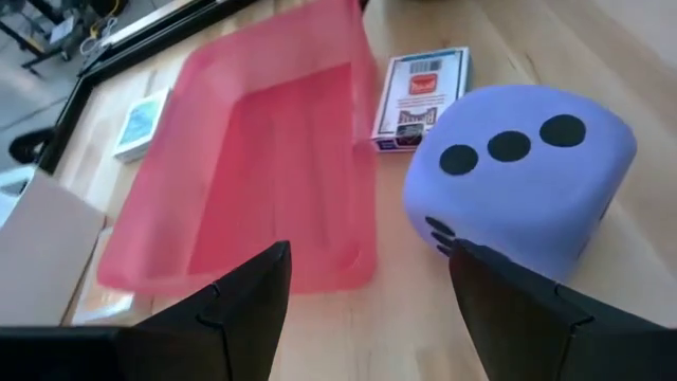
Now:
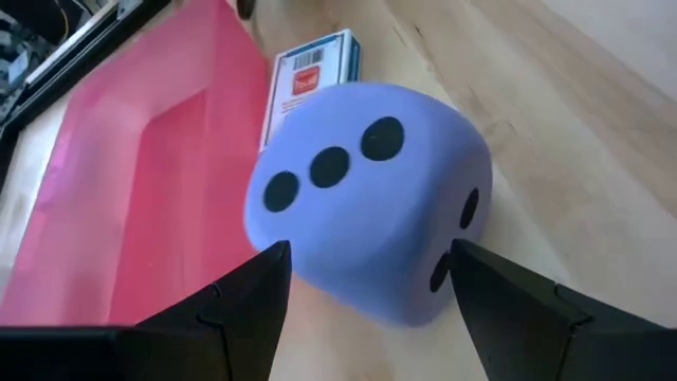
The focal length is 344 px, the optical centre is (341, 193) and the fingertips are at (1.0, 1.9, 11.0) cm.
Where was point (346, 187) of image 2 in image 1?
[527, 164]
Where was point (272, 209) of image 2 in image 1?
[450, 172]
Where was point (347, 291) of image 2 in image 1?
[512, 246]
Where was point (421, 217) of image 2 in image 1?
[599, 197]
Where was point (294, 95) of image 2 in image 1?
[411, 95]
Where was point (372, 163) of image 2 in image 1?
[554, 148]
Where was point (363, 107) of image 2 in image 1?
[540, 104]
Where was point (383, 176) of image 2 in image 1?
[565, 159]
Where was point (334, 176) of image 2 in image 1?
[515, 154]
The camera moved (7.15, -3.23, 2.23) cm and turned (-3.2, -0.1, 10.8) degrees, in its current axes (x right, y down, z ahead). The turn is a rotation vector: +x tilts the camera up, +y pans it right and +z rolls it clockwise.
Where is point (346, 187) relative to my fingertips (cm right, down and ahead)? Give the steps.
In image 1: (527, 164)
Lens distortion: small
With the camera's turn undone = (527, 164) rotated by (3.2, 0.1, -10.8) degrees = (519, 110)
Parallax in x = 519 - 346 = 173 px
Pixels from centre = 519 - 341 = 178 px
Depth = (focal length · move right - pixels from centre · move ahead) / parallax = (344 · 7.15 - 178 · 2.23) / 173 = (2459.6 - 396.94) / 173 = 2062.66 / 173 = 11.9 cm
Right of the camera = (x - centre x) · depth / focal length = (346 - 341) · 11.9 / 344 = 0.2 cm
Down from the camera = (y - centre y) · depth / focal length = (187 - 193) · 11.9 / 344 = -0.2 cm
From the fingertips = (right, down, depth) - fingertips = (0.2, -0.2, 11.9) - (1.0, 1.9, 11.0) = (-0.8, -2.1, 0.9) cm
Between the fingers? no
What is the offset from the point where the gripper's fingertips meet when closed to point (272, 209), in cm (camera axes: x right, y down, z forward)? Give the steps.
In image 1: (450, 172)
Lens distortion: small
With the camera's turn undone = (450, 172) rotated by (3.2, 0.1, -10.8) degrees = (444, 132)
Parallax in x = 444 - 272 = 172 px
Pixels from centre = 444 - 341 = 103 px
Depth = (focal length · move right - pixels from centre · move ahead) / parallax = (344 · 7.15 - 103 · 2.23) / 172 = (2459.6 - 229.69) / 172 = 2229.91 / 172 = 13.0 cm
Right of the camera = (x - centre x) · depth / focal length = (272 - 341) · 13.0 / 344 = -2.6 cm
Down from the camera = (y - centre y) · depth / focal length = (209 - 193) · 13.0 / 344 = 0.6 cm
From the fingertips = (right, down, depth) - fingertips = (-2.6, 0.6, 13.0) - (1.0, 1.9, 11.0) = (-3.6, -1.3, 2.0) cm
Between the fingers? no
